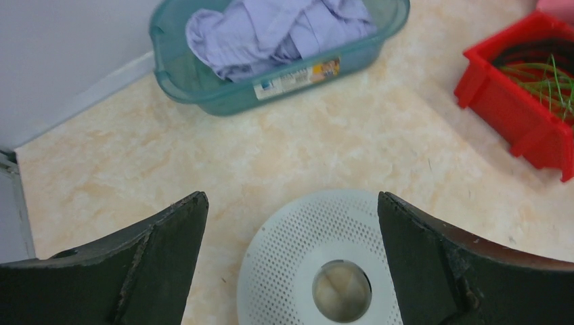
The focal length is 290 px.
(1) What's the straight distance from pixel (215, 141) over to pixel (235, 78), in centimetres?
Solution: 10.6 centimetres
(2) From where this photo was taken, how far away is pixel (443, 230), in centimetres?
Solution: 9.4 centimetres
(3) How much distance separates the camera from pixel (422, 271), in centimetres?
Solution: 9.9 centimetres
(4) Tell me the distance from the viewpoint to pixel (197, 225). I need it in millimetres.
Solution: 135 millimetres
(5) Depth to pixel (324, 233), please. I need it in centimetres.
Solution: 28.9 centimetres
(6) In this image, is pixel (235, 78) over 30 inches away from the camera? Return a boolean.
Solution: false
